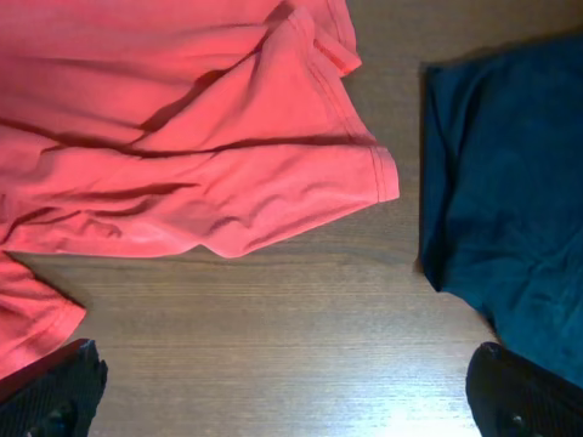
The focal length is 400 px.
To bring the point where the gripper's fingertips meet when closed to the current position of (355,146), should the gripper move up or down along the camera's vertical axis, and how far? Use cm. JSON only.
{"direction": "up", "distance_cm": 10.2}

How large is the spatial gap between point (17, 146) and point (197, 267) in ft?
0.63

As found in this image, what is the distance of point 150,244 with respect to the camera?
0.35 metres

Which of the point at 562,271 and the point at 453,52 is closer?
the point at 562,271

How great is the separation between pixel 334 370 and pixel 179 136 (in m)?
0.26

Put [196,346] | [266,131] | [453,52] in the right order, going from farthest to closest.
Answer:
1. [453,52]
2. [266,131]
3. [196,346]

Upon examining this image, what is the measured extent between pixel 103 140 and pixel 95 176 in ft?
0.11

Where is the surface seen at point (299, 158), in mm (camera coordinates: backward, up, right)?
(-366, 56, 7)

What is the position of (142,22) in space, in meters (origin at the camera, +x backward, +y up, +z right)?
(-0.369, 0.186, -0.141)

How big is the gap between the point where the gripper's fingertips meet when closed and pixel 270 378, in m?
0.28

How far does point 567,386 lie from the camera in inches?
2.77

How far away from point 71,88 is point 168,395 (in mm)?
290

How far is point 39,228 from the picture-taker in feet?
1.11

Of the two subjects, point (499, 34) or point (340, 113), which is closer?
point (340, 113)

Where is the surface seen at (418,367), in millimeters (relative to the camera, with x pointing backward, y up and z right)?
(-367, -138, 118)

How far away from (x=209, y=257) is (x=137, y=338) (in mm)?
92

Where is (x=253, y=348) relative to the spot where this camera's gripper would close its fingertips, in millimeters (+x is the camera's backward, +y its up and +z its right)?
(-256, -82, -32)

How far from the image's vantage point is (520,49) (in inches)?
15.92

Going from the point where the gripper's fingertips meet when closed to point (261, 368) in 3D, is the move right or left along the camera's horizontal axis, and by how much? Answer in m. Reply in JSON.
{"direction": "left", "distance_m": 0.025}

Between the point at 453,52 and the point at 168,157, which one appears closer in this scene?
the point at 168,157

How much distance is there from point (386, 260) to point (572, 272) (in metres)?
0.18

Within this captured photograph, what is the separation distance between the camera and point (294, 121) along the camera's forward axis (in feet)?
1.23

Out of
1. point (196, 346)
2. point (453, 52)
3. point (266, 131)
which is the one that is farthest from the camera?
point (453, 52)

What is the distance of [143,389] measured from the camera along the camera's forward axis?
0.34 metres

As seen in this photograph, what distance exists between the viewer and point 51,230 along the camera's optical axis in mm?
339

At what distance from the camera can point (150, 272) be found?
1.138ft

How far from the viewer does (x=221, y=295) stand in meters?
0.35
